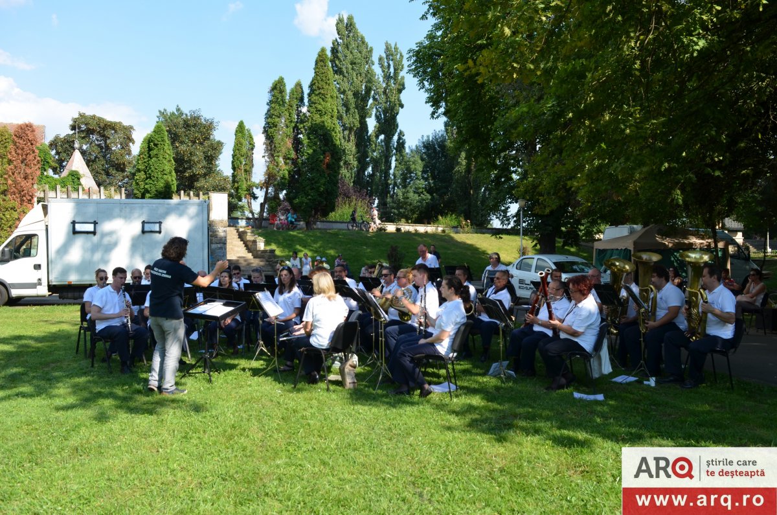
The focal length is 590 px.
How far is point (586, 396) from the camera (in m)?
6.766
